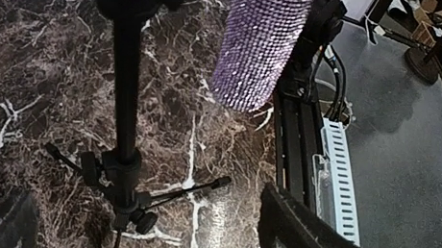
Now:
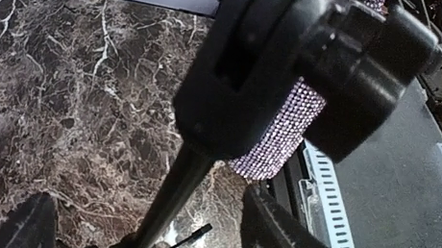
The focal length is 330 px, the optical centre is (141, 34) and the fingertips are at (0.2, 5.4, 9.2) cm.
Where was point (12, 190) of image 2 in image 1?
[53, 127]
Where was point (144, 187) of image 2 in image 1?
[170, 139]
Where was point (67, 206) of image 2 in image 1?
[100, 145]
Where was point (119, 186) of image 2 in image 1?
[148, 134]
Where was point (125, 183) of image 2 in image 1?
[153, 132]
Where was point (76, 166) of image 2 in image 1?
[112, 113]
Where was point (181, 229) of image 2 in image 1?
[198, 179]
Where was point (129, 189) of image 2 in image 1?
[156, 138]
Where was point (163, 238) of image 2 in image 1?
[181, 185]
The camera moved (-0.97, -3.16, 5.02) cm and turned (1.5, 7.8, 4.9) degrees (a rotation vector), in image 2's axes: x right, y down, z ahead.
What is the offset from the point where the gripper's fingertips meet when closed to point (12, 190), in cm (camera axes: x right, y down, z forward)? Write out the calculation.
Match in image 1: (53, 127)
Lens distortion: too large to triangulate
Estimated depth ≈ 29.5 cm
Right of the camera ≈ -13.1 cm
Down from the camera ≈ 16.1 cm
From the fingertips = (right, down, depth) − fingertips = (-13.1, 16.1, 29.5) − (0.2, 5.4, 9.2) = (-13.3, 10.7, 20.3) cm
If I closed now, would that point be between the fingertips? no
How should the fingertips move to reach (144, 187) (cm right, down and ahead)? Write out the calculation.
Match in image 1: (170, 139)
Lens distortion: too large to triangulate
Estimated depth ≈ 33.1 cm
Right of the camera ≈ 0.4 cm
Down from the camera ≈ 16.6 cm
From the fingertips = (right, down, depth) − fingertips = (0.4, 16.6, 33.1) − (0.2, 5.4, 9.2) = (0.2, 11.2, 23.9) cm
If I closed now, would that point be between the fingertips? no
